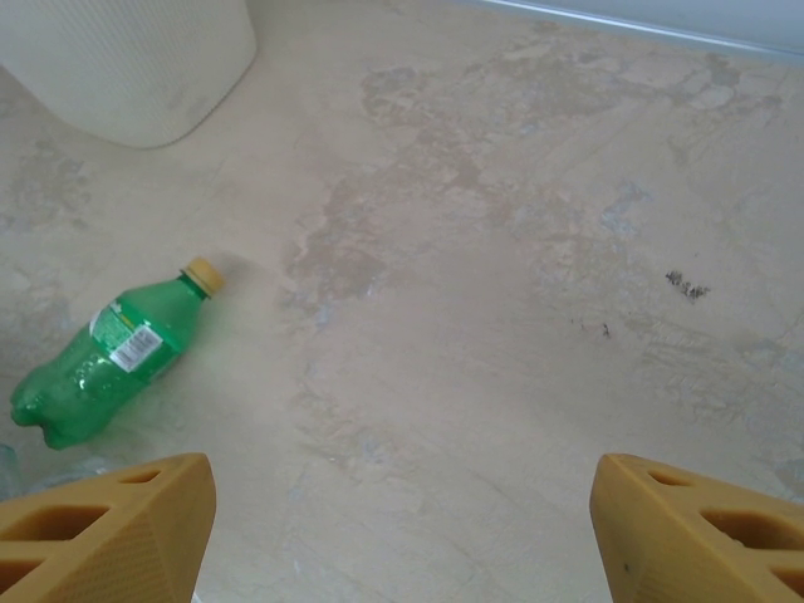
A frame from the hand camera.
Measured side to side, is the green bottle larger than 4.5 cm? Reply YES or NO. YES
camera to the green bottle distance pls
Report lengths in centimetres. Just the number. 32.4
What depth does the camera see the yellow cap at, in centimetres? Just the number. 37.6
